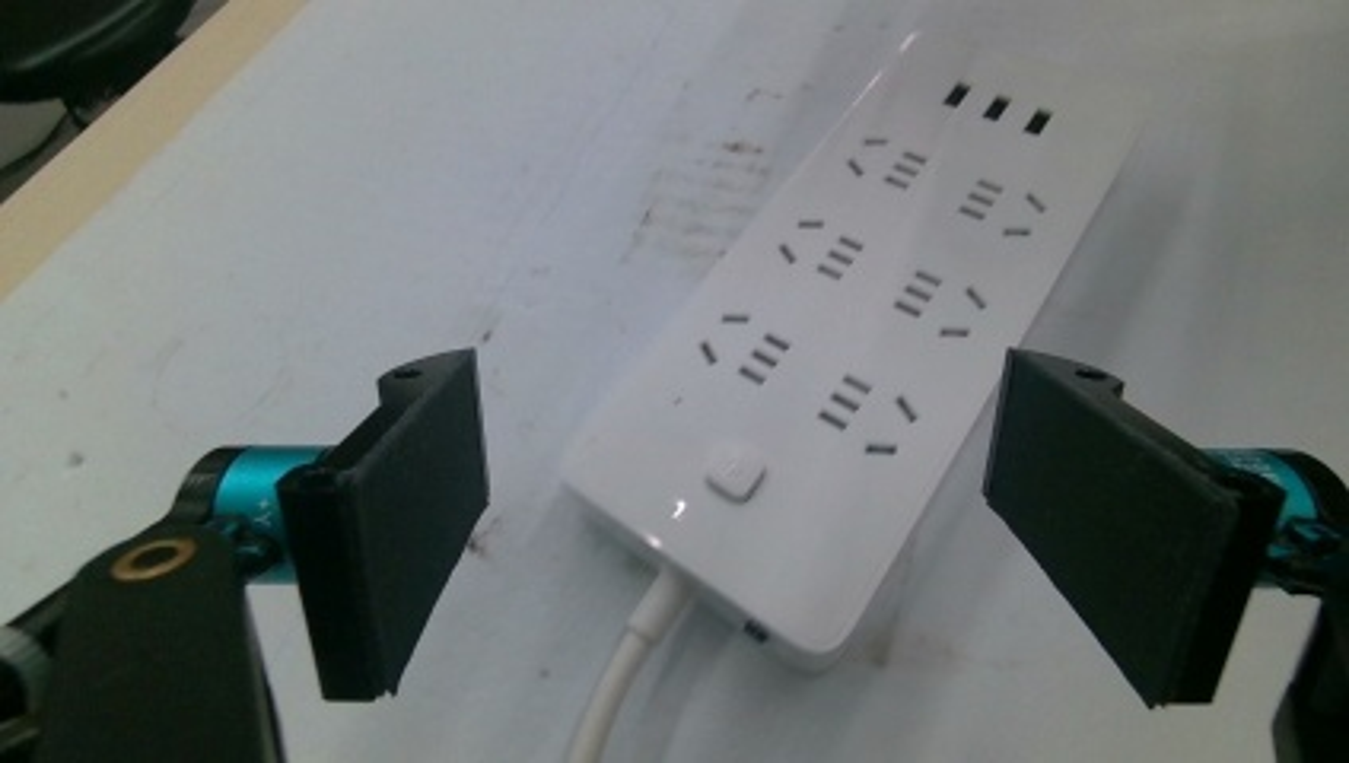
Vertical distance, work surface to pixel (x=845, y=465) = 2.9 centimetres.
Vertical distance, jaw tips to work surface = 9.4 centimetres.
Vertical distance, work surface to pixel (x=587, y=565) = 0.0 centimetres.
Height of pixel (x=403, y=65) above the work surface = 0.0 centimetres.
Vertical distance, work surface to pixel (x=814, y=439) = 2.9 centimetres.
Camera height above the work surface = 19.7 centimetres.
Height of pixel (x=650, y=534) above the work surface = 3.0 centimetres.
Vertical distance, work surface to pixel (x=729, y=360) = 3.0 centimetres.
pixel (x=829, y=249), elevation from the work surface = 3.0 centimetres.
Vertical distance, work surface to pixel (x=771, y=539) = 3.0 centimetres.
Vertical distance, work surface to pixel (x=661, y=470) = 3.0 centimetres.
